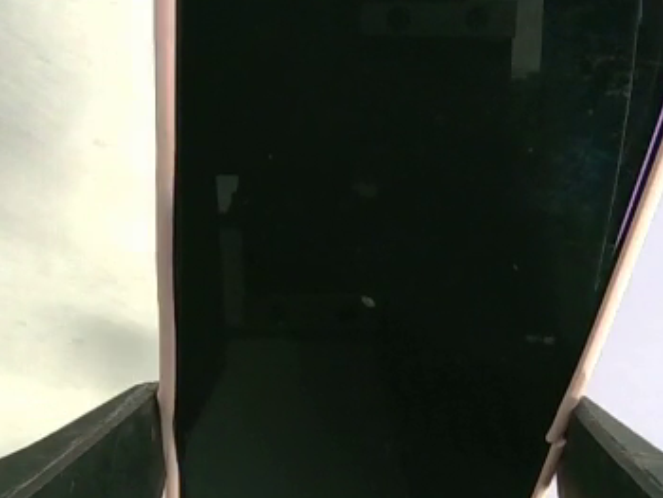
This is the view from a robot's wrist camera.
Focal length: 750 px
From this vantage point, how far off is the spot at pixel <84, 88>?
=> About 22.1 centimeters.
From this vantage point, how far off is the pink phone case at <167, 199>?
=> About 11.5 centimeters.
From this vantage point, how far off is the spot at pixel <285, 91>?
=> About 10.4 centimeters.
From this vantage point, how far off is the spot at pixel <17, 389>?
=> About 26.7 centimeters.
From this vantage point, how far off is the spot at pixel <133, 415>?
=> About 12.6 centimeters.
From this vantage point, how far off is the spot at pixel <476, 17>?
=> About 9.8 centimeters.
